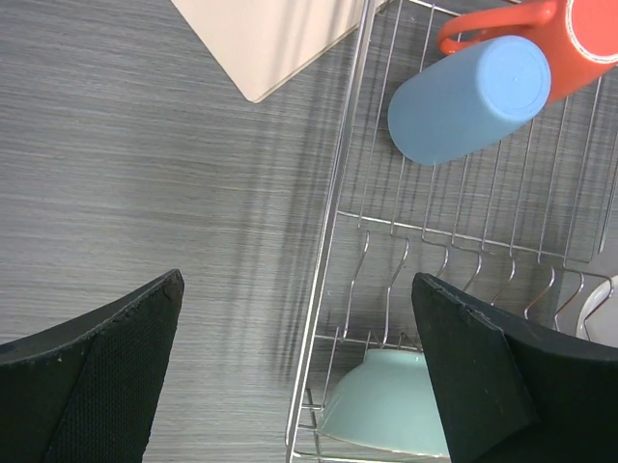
(1) With the camera as the reference point, is the dish rack at column 507, row 222 closer or farther than the light-blue cup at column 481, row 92?
Solution: Farther.
(2) Would a person carrying the dish rack at column 507, row 222 over to the pale green bowl at column 382, row 407 have to move it toward the right or the left side of the photo?
Solution: Left.
(3) Answer farther or closer: relative to the camera, which way must the pale green bowl at column 382, row 407 move to reach the dish rack at column 507, row 222?
Solution: Farther.
